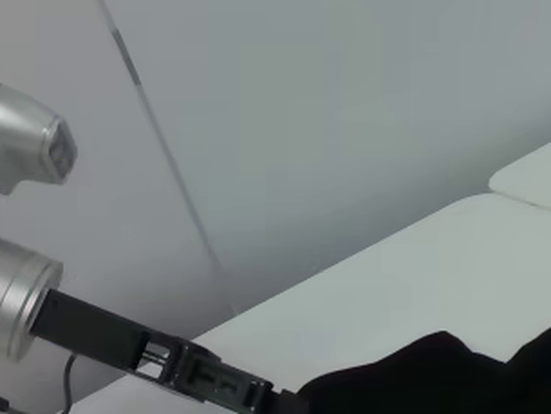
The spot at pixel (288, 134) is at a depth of 911 millimeters.
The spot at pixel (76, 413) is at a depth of 825 millimeters.
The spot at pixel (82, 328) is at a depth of 563 millimeters.
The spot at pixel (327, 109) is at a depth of 913 millimeters.
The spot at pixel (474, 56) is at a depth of 932 millimeters.
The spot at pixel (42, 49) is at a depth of 842 millimeters.
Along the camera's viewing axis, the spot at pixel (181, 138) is 890 millimeters out.
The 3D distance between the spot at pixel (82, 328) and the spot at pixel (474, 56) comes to 494 millimeters.
